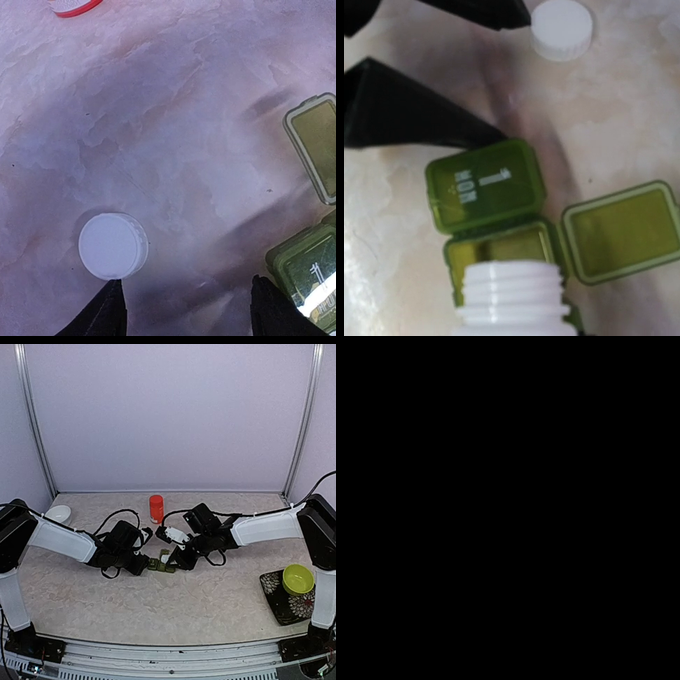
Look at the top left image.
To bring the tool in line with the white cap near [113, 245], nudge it left.
